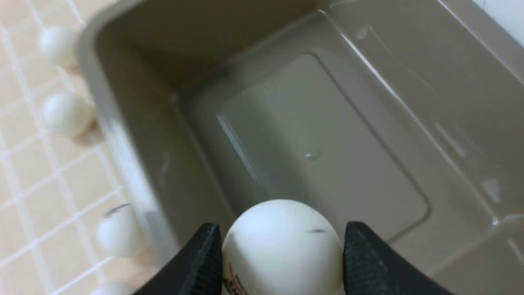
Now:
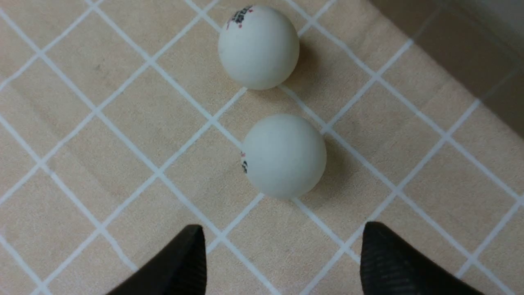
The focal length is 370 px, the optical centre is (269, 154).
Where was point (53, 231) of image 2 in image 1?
out of view
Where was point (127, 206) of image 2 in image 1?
out of view
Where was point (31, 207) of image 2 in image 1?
out of view
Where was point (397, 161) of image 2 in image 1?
out of view
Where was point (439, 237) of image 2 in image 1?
out of view
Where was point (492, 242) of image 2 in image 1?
out of view
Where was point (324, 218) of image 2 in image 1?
out of view
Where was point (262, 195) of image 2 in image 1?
out of view
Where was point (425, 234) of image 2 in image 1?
out of view
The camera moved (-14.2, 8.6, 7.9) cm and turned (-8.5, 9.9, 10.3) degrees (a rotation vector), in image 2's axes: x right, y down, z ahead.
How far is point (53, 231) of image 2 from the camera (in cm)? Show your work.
In image 1: out of view, so can't triangulate
Estimated depth: about 19.2 cm
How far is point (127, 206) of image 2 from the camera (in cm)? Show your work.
In image 1: out of view, so can't triangulate
Estimated depth: about 19.4 cm
